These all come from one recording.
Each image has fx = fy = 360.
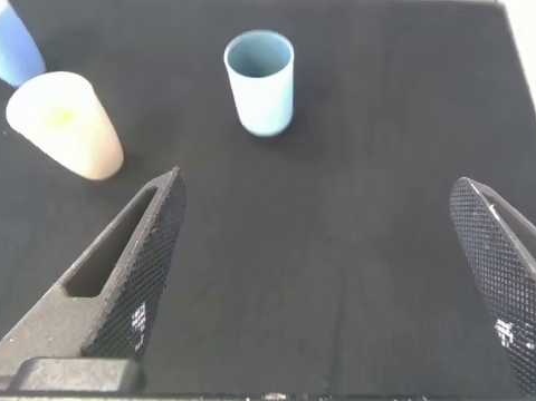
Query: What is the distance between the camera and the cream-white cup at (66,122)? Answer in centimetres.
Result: Its depth is about 37.8 centimeters.
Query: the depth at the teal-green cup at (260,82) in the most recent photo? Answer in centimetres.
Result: The camera is 36.1 centimeters from the teal-green cup at (260,82) in the most recent photo.
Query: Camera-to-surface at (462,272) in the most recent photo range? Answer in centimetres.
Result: That's 35.0 centimeters.
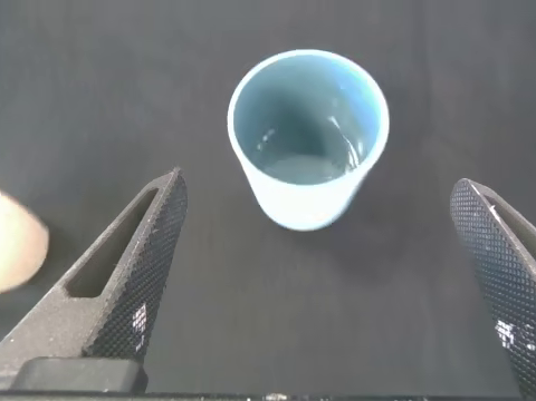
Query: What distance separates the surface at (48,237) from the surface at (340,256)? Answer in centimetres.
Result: Close to 20.2 centimeters.
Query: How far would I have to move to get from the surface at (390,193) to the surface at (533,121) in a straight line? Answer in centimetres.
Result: It comes to 14.0 centimeters.
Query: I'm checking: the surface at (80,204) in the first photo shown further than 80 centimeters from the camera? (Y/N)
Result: N
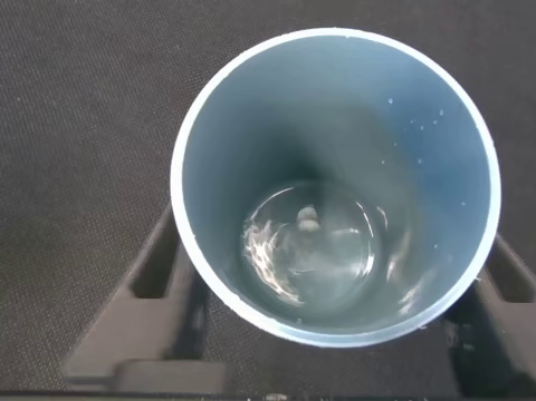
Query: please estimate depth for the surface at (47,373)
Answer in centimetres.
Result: That's 50.4 centimeters.
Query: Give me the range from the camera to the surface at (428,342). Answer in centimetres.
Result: 52.2 centimeters, roughly.
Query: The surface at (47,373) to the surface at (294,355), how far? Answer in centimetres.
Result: They're about 33.5 centimeters apart.
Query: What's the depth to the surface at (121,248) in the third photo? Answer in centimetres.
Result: The surface at (121,248) in the third photo sits about 55.7 centimeters away.
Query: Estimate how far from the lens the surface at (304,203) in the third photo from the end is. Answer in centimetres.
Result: Around 40.4 centimeters.
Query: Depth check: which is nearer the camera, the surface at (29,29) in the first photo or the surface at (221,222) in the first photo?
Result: That's the surface at (221,222) in the first photo.
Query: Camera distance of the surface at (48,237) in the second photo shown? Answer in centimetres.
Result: I'd say 26.0 centimeters.
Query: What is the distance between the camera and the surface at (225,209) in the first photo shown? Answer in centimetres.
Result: Maybe 40.7 centimeters.
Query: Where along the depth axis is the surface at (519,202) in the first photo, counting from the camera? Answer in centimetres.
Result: Close to 38.5 centimeters.
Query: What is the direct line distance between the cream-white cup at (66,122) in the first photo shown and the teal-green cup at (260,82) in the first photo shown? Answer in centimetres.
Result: approx 20.0 centimeters
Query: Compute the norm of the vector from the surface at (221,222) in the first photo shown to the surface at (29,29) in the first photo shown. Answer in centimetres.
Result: Around 48.3 centimeters, point to point.
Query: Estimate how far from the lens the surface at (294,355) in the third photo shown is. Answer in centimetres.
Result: It's about 50.5 centimeters away.
